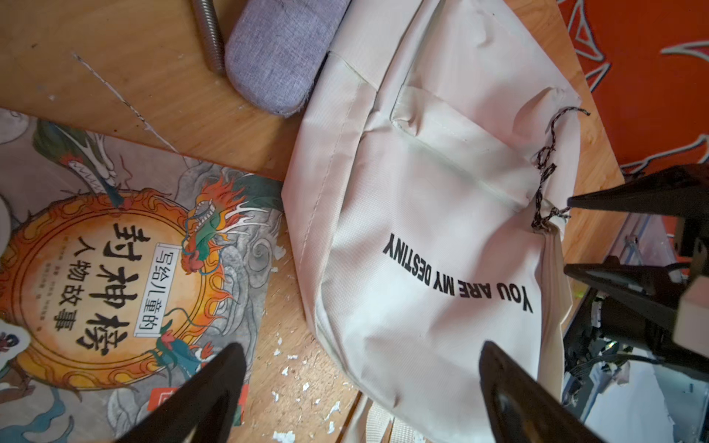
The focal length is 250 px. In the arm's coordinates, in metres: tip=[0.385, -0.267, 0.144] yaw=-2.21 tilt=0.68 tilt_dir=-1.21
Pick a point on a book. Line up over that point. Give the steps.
Book: pixel (136, 260)
Spot straight below the gripper: (309, 303)
Error right in the image: about -0.106 m
Error up in the image: about 0.028 m
Image right, in the arm's axes = (cos(yaw), sin(yaw)) = (cos(-2.21), sin(-2.21)) = (-0.597, -0.803)
Image up, in the arm's axes = (-sin(yaw), cos(yaw)) = (0.803, -0.597)
Move = error right * image right + error up * image up = -0.106 * (-0.597, -0.803) + 0.028 * (0.803, -0.597) = (0.086, 0.068) m
Target = tip + move = (0.385, -0.267) + (0.086, 0.068) = (0.471, -0.199) m
Length of the move = sqrt(0.086^2 + 0.068^2) = 0.110 m
Already lined up (within 0.02 m)? 0.110 >= 0.02, so no
